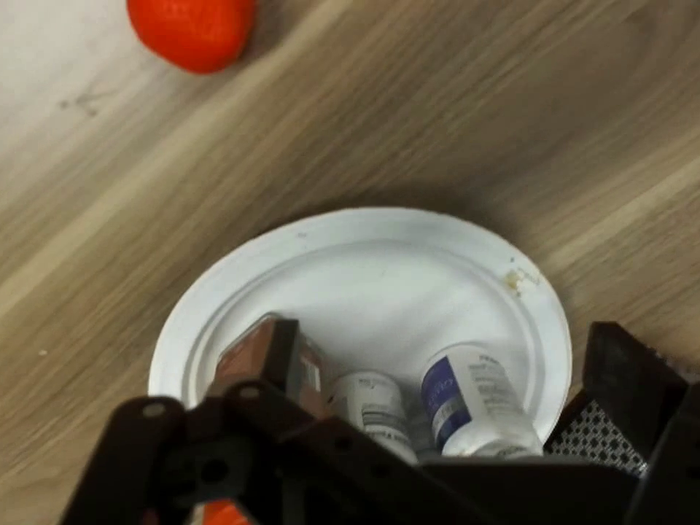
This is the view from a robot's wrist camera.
- Judging from the image, how far is the spot at pixel (162, 311) from the spot at pixel (679, 217), in mm?
- 263 millimetres.
- Which is nearer to the camera, would you say: the spot at pixel (563, 38) or the spot at pixel (219, 51)?
- The spot at pixel (219, 51).
- What depth would a depth sensor at the camera report for the spot at pixel (162, 311), in mm?
- 270 millimetres.
